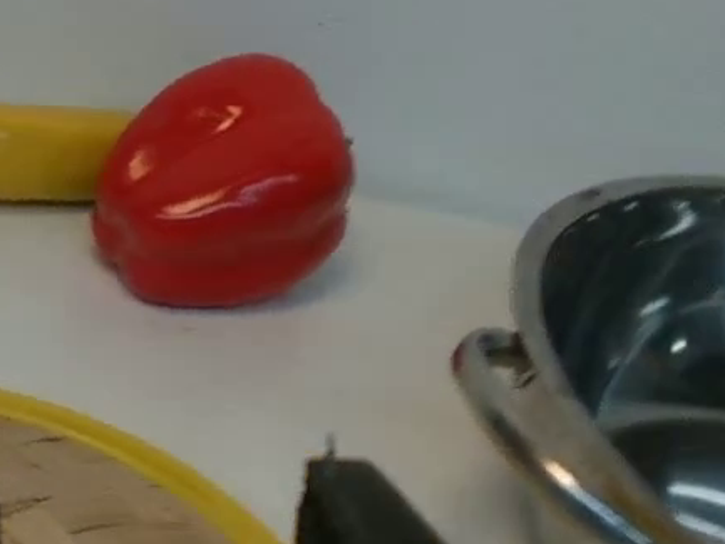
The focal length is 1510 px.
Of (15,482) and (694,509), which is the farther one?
(694,509)

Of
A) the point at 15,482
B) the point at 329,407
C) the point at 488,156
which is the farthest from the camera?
the point at 488,156

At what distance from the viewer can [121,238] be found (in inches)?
18.28

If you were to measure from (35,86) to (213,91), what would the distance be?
0.334ft

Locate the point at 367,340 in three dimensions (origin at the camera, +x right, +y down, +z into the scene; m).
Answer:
(0.001, 0.023, 0.507)

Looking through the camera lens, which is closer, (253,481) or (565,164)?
(253,481)

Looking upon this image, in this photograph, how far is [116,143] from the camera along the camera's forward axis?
47.3cm

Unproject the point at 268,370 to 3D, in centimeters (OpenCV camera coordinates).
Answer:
(-2.9, 3.1, 47.3)

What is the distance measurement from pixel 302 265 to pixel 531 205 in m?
0.148

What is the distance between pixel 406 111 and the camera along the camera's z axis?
1.892ft

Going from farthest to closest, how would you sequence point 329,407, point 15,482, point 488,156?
1. point 488,156
2. point 329,407
3. point 15,482

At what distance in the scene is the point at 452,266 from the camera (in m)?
0.570

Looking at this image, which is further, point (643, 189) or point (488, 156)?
point (488, 156)

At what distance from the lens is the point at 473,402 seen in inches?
14.45

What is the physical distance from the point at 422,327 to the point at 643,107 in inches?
5.38

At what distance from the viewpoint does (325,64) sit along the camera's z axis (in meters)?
0.560

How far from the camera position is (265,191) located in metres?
0.462

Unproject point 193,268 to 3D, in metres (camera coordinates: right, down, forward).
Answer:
(-0.052, -0.001, 0.467)

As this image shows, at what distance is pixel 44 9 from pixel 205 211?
0.403 feet

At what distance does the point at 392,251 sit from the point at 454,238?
34 mm

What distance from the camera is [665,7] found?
570 mm

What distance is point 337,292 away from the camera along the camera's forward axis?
527 mm

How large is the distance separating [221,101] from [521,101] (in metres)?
0.152
